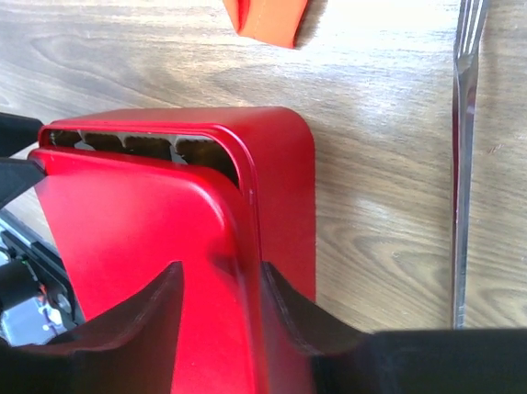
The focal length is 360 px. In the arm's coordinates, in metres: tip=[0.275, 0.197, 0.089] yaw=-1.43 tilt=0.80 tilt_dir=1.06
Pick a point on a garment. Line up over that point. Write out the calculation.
Garment: at (270, 22)
Going straight down, the gripper lands at: (229, 264)
Offset right in the image ≈ -0.020 m, after correcting for the viewing angle (in raw pixels, the point is right of the landing spot)
Offset up in the image ≈ 0.096 m
Image right, in the arm's axes = (cos(yaw), sin(yaw)) = (cos(-1.43), sin(-1.43)) = (0.140, -0.990)
Image up, in the arm's axes = (-sin(yaw), cos(yaw)) = (0.990, 0.140)
Move = offset right * image right + offset up * image up = -0.020 * (0.140, -0.990) + 0.096 * (0.990, 0.140) = (0.092, 0.033) m
New position = tip + move = (0.275, 0.197) + (0.092, 0.033) = (0.367, 0.230) m
Distance to move = sqrt(0.092^2 + 0.033^2) = 0.098 m
Lined up already (within 0.02 m)? 0.098 >= 0.02, so no
